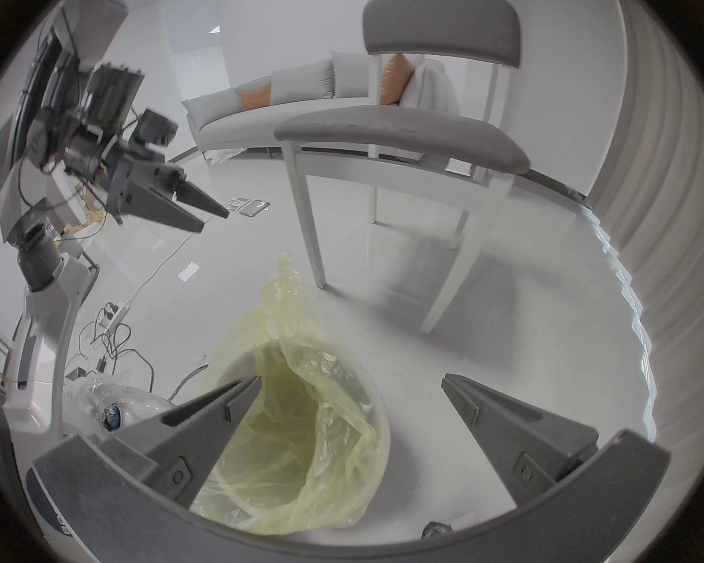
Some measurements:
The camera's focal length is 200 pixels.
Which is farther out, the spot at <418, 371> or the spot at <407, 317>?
The spot at <407, 317>.
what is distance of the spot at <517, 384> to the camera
383 mm.
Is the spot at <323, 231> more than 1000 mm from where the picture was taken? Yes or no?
No.
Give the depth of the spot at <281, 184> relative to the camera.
1106 mm.
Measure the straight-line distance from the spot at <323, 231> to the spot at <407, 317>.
477 mm.
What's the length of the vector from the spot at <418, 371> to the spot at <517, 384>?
277 mm.
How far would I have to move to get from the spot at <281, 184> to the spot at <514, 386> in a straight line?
1407 mm.
